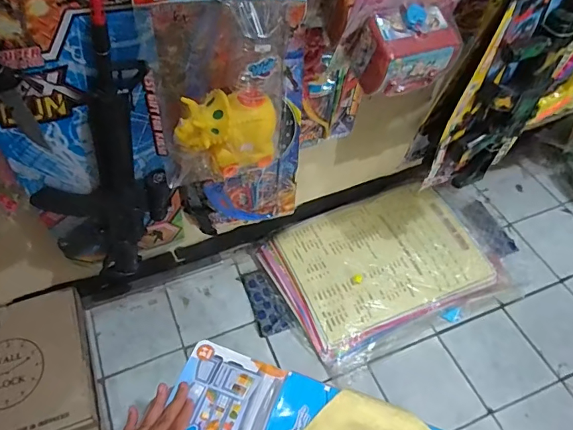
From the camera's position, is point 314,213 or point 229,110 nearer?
point 229,110

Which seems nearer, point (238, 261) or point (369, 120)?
point (369, 120)

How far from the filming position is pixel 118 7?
48.5 centimetres

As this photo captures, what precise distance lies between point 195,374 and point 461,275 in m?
0.864

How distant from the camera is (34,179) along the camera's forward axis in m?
0.653

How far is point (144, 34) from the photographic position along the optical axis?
50.7cm

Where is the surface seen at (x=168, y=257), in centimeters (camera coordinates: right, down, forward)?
(-31.2, 11.3, 112.0)

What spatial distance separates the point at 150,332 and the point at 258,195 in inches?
18.38

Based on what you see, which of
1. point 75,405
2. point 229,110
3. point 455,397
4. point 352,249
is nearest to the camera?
point 229,110

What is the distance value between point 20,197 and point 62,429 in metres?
0.505

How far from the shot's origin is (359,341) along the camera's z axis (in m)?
1.044

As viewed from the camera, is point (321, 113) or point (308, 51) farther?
point (321, 113)

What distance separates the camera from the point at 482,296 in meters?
1.166

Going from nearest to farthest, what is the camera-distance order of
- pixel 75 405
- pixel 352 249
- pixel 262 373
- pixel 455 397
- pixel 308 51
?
pixel 262 373 → pixel 308 51 → pixel 75 405 → pixel 455 397 → pixel 352 249

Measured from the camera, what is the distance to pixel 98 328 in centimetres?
104.4

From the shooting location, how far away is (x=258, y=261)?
1.182 meters

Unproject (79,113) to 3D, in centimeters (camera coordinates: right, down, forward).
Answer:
(-28.8, -14.2, 57.8)

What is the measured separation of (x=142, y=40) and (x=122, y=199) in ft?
0.976

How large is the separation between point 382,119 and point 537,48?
1.466ft

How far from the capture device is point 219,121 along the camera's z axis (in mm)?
600

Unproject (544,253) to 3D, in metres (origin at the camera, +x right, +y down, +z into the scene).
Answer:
(0.707, 0.105, 1.255)

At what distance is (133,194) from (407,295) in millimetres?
726

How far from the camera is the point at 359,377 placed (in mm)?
1021
